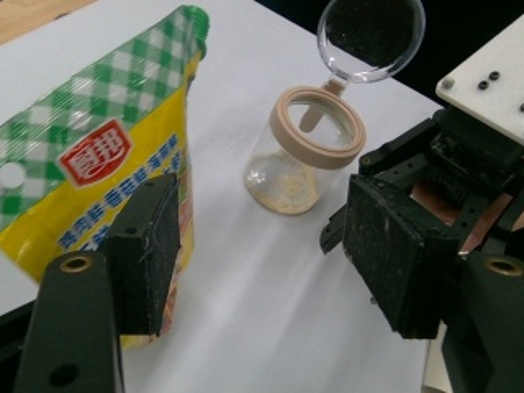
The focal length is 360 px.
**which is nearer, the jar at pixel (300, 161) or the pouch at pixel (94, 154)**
pouch

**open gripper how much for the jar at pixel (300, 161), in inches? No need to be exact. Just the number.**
3

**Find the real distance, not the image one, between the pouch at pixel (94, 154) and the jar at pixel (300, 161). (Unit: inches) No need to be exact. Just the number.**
8

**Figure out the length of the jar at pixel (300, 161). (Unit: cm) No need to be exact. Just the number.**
12

